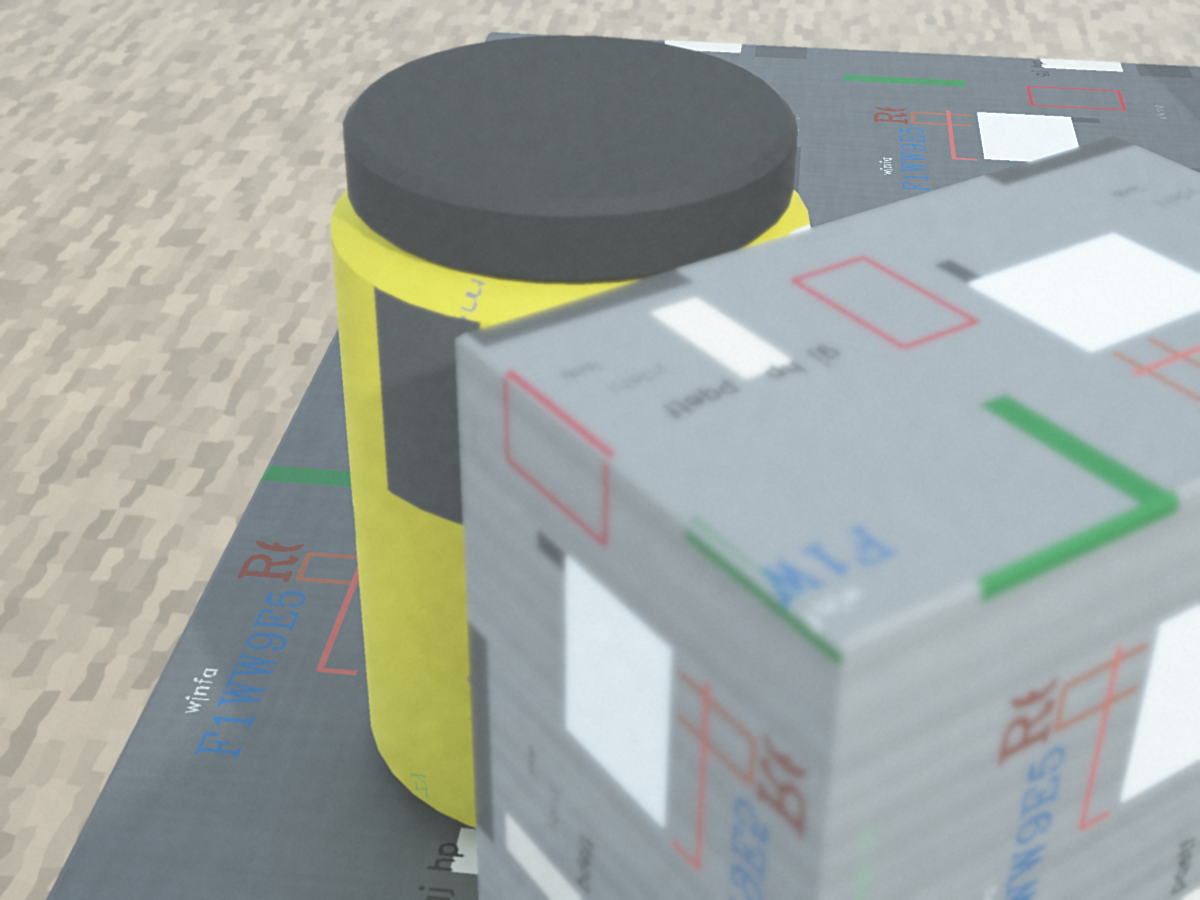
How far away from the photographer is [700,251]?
11.13 inches

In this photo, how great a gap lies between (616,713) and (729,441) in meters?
0.031

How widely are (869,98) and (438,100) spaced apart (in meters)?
0.407

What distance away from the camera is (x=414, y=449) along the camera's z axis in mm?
302

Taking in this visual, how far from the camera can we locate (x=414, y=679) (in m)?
0.333

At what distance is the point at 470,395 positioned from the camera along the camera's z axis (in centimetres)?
18.0

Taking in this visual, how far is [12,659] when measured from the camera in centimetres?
186.9

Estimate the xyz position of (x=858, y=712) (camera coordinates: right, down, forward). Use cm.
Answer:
(2.1, 2.1, 14.2)

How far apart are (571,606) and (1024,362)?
0.051 m

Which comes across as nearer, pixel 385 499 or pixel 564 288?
pixel 564 288

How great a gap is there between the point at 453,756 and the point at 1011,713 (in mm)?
195

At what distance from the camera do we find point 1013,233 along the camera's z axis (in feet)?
0.653

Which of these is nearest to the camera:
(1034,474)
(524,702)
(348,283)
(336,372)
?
(1034,474)

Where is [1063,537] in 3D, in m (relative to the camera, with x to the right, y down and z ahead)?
(0.039, 0.007, 0.149)

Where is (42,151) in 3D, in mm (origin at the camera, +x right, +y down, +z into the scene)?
(-951, -509, 3006)

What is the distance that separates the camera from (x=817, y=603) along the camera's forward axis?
14.1 centimetres

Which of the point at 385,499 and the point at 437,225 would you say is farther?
the point at 385,499

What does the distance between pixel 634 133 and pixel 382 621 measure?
0.106m

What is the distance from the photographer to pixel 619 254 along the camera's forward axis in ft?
0.909

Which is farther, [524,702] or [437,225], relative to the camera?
[437,225]

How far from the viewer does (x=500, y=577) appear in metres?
0.187

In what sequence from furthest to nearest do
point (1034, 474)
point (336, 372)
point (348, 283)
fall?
point (336, 372), point (348, 283), point (1034, 474)

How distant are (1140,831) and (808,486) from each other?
0.191 feet
